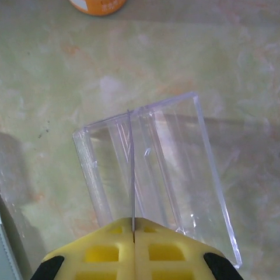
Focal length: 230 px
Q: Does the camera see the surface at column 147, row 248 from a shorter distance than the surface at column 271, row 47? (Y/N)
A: Y
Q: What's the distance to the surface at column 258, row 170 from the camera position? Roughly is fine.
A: 0.19m
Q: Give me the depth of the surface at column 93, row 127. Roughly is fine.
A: 0.18m
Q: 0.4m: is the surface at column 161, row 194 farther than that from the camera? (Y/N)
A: N
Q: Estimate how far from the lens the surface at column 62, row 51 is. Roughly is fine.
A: 0.18m
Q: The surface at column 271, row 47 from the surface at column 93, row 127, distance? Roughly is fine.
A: 0.16m
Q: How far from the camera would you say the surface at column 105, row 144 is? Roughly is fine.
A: 0.18m
